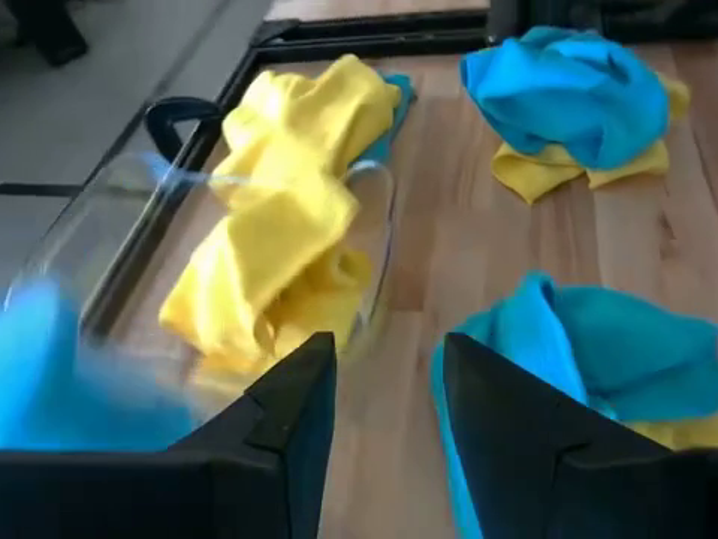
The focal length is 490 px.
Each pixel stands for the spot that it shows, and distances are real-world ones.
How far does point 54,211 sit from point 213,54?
1.24 m

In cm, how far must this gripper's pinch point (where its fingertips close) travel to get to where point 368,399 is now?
25.2

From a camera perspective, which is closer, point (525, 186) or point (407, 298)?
point (407, 298)

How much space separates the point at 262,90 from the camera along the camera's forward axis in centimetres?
53.7

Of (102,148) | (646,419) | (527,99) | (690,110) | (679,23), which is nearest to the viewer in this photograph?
(646,419)

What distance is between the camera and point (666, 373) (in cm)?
27.2

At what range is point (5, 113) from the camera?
2655 mm

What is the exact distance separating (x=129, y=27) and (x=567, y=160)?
343.5 cm

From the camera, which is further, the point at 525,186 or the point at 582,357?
the point at 525,186

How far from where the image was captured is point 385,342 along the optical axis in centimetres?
37.6

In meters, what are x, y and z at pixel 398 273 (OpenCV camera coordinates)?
(0.033, 0.003, 0.415)

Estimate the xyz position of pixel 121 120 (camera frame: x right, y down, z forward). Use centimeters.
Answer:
(-118.8, -74.5, 239.6)

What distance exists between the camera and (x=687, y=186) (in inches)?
16.47

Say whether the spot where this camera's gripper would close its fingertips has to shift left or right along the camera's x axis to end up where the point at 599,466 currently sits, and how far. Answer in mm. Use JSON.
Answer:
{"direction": "right", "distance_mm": 19}

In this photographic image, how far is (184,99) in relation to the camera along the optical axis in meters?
0.56

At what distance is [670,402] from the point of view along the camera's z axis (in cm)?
26.5

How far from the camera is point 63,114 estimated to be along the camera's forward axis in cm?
253.8

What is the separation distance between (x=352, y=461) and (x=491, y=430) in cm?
26.8

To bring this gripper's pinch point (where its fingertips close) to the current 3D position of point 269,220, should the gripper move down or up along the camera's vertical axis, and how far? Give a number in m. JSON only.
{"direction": "up", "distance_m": 0.055}

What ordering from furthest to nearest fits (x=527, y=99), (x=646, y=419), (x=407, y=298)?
(x=527, y=99)
(x=407, y=298)
(x=646, y=419)

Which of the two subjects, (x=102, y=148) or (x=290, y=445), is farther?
(x=102, y=148)

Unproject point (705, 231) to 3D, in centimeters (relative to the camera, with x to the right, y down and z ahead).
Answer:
(27.6, -3.0, 38.8)

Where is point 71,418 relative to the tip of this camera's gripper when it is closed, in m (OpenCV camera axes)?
(-0.086, 0.020, 0.019)

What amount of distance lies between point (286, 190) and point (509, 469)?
1.063 ft

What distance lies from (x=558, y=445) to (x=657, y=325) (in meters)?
0.27

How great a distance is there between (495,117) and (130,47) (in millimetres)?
3122

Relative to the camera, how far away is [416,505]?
0.993ft
